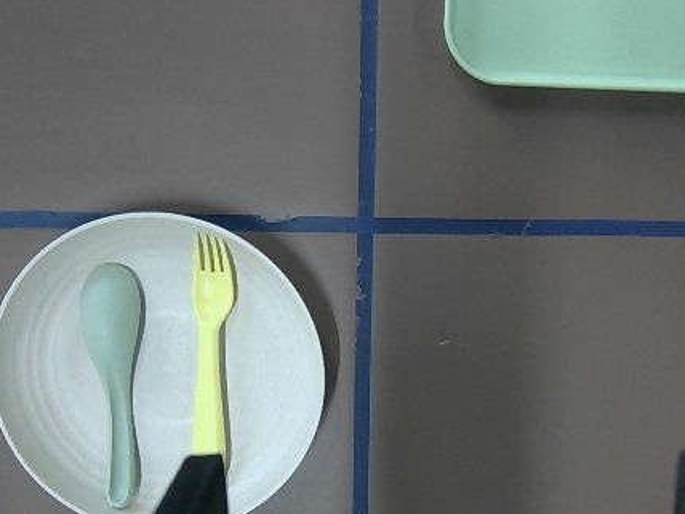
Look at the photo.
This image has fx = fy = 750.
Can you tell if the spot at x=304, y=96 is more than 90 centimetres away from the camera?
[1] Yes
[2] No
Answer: 2
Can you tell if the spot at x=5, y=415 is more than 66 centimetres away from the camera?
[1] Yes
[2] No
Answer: 2
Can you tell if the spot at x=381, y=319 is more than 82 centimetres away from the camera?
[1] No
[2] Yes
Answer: 1
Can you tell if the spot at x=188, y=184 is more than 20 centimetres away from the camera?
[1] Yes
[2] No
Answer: 1
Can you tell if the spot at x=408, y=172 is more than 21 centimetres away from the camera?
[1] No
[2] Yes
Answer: 2
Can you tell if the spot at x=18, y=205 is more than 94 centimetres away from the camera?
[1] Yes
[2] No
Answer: 2
